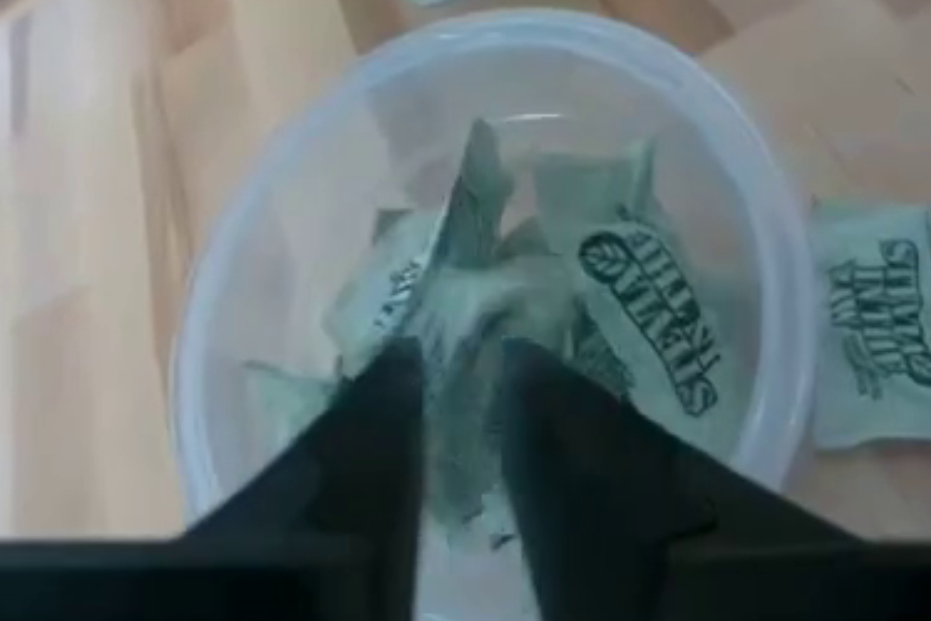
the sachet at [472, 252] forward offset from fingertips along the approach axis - 3.0 centimetres.
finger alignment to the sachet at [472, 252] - Right 0.4 centimetres / up 0.7 centimetres.
